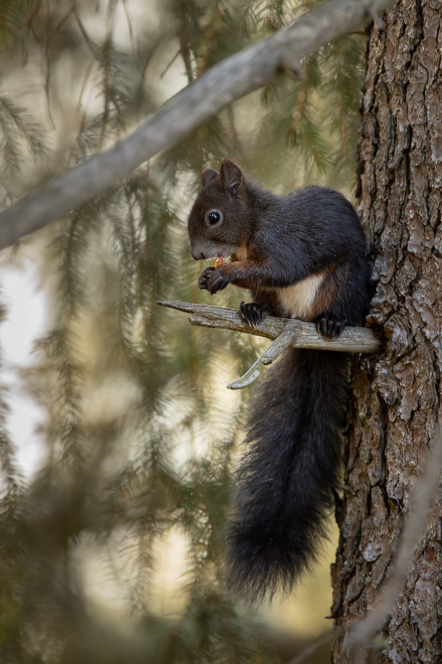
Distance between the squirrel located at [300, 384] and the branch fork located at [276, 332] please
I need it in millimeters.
95 millimeters
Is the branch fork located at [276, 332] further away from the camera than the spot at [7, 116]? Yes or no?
No
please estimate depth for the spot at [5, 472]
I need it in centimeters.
64.5 centimeters
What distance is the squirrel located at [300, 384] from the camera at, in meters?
0.650 meters
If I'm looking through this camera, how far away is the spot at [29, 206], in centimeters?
36.4 centimeters
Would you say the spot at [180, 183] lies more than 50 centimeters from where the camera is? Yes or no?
Yes
